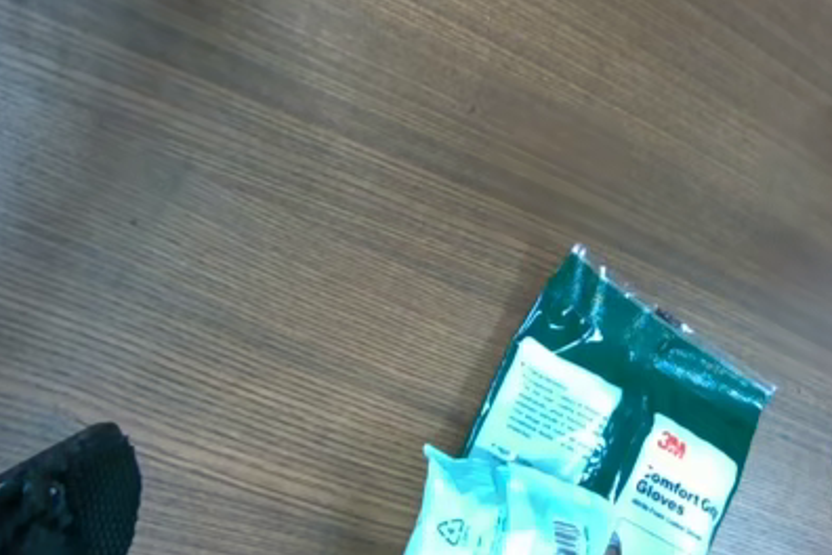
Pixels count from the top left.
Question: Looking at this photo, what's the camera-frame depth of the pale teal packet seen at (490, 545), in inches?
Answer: 9.7 inches

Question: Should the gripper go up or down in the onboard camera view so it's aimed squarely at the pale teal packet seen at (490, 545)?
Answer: Down

